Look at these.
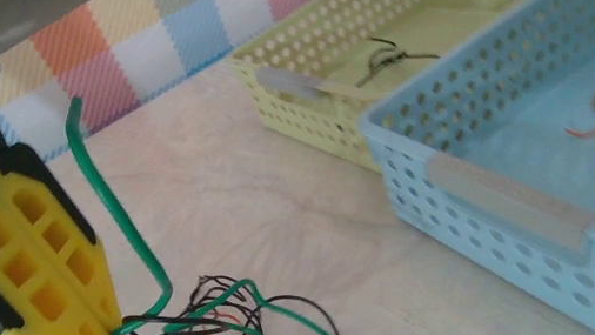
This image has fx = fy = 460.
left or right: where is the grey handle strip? right
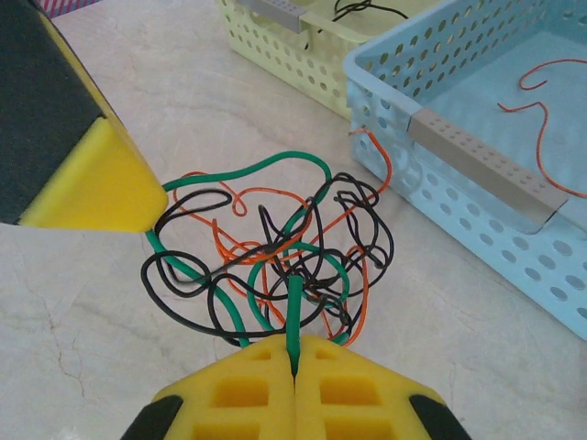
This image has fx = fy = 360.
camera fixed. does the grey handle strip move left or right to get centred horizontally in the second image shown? left
